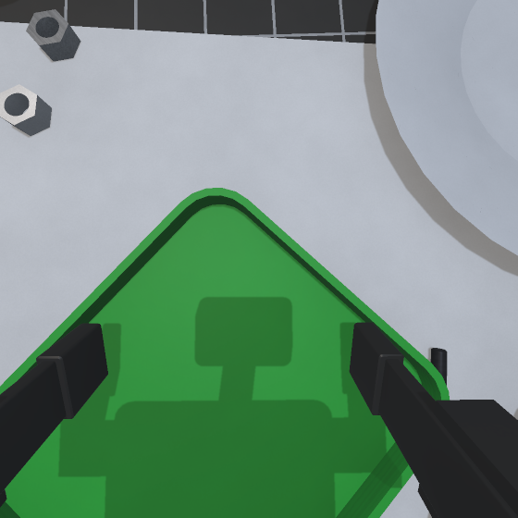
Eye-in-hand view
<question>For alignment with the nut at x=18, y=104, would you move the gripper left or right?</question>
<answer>left</answer>
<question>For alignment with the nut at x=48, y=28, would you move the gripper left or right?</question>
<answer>left</answer>
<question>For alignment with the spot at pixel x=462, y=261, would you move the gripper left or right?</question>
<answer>right</answer>
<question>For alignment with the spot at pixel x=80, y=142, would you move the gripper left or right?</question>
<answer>left</answer>
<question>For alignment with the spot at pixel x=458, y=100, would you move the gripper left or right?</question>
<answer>right</answer>
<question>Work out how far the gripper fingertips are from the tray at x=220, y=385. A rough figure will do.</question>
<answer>3 cm</answer>
